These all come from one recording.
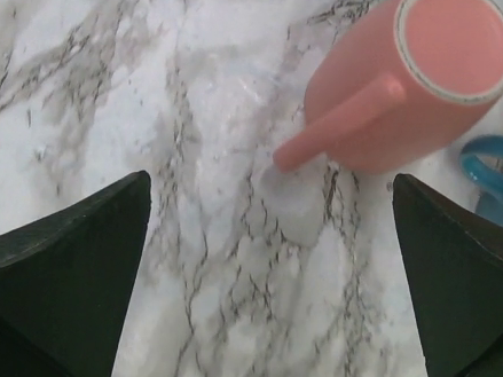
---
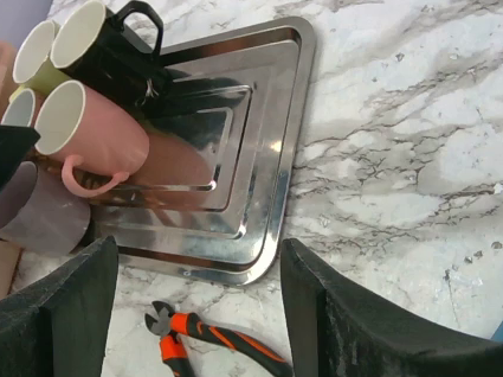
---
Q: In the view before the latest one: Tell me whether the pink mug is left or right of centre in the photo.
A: right
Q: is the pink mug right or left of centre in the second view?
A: left
